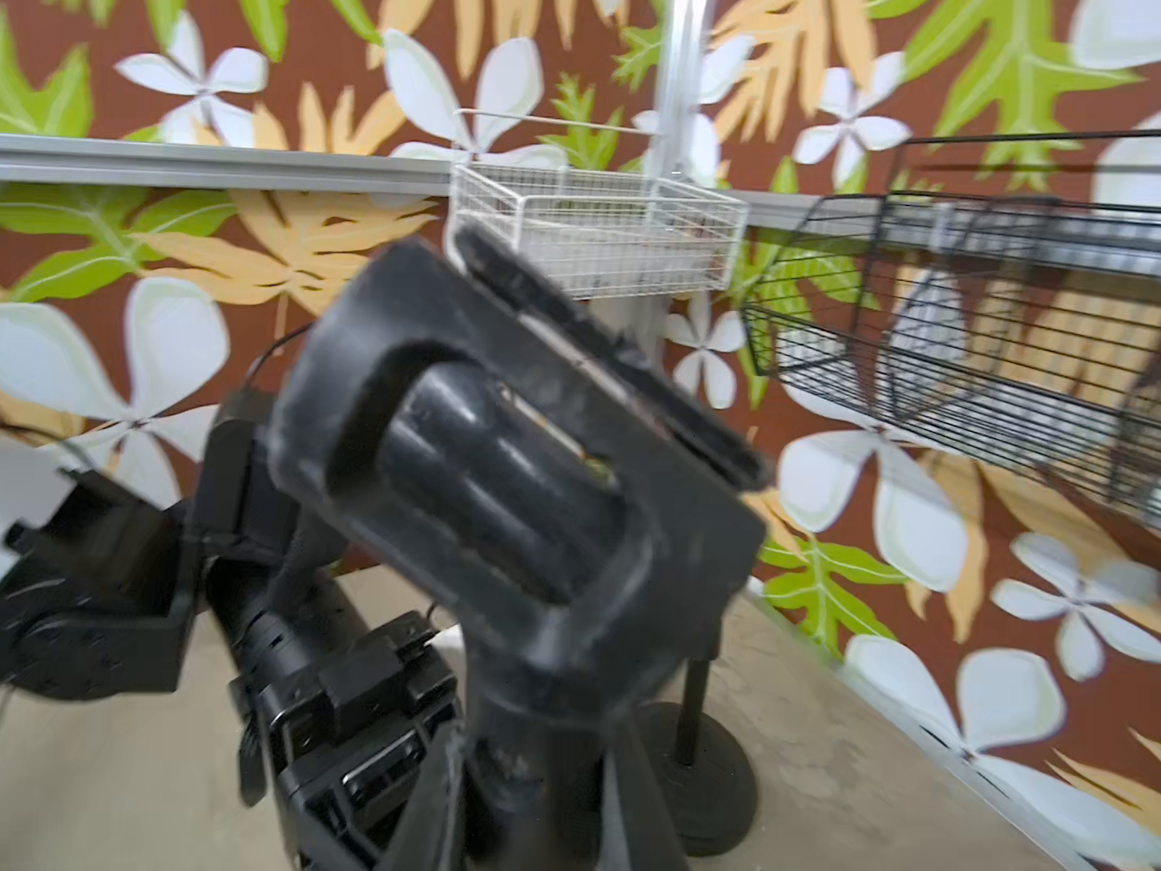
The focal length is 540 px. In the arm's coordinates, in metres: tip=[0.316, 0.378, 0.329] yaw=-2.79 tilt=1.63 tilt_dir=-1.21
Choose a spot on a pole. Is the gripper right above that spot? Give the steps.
Pole: at (527, 798)
Where the gripper would land: (522, 753)
Error right in the image ~ -0.001 m
Error up in the image ~ -0.020 m
Image right, in the arm's axes = (cos(yaw), sin(yaw)) = (cos(-2.79), sin(-2.79)) = (-0.939, -0.344)
Image up, in the arm's axes = (-sin(yaw), cos(yaw)) = (0.344, -0.939)
Move = error right * image right + error up * image up = -0.001 * (-0.939, -0.344) + (-0.020) * (0.344, -0.939) = (-0.006, 0.019) m
Target = tip + move = (0.316, 0.378) + (-0.006, 0.019) = (0.310, 0.397) m
Distance to move = sqrt((-0.006)**2 + 0.019**2) = 0.01992 m
Lined up (within 0.02 m)? 0.01992 < 0.02, so yes
